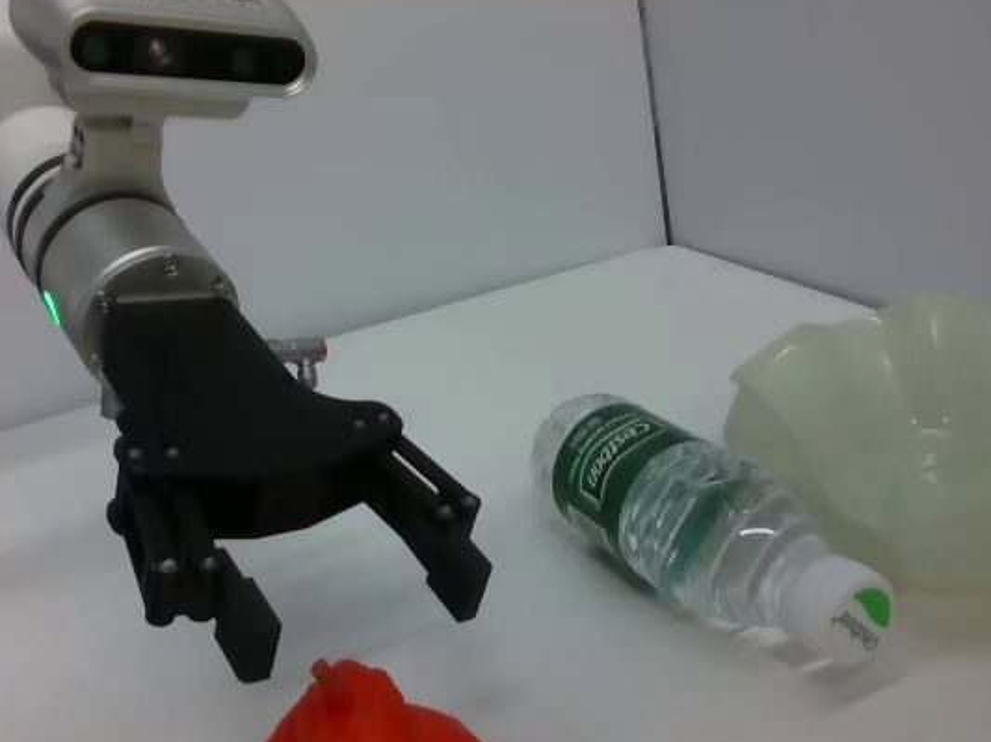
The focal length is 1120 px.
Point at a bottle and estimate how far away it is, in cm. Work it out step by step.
Position in the image: (681, 510)
Edges: (677, 601), (746, 462)
Size in pixels = sqrt((746 - 677)^2 + (601 - 462)^2) = 155 px
Real size ≈ 5.6 cm
Depth = focal length * real size / size in pixels = 1120 * 5.6 / 155 = 40.5 cm
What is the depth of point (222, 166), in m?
0.793
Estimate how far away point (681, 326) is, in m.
0.727
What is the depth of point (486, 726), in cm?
39.1
